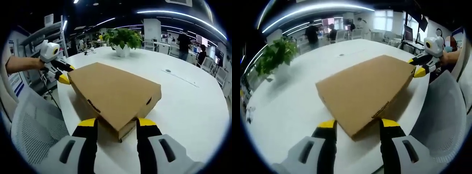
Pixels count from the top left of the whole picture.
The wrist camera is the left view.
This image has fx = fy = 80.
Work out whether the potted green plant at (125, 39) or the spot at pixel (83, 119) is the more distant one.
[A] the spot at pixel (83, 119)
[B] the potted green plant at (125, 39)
[B] the potted green plant at (125, 39)
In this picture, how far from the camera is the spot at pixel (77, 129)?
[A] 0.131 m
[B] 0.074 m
[B] 0.074 m
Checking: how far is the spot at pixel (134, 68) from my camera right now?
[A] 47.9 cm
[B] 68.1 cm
[A] 47.9 cm
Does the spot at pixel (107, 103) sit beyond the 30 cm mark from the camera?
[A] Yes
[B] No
[B] No
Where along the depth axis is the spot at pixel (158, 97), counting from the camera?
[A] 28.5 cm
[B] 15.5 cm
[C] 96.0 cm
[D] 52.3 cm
[B] 15.5 cm
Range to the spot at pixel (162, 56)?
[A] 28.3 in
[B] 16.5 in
[A] 28.3 in
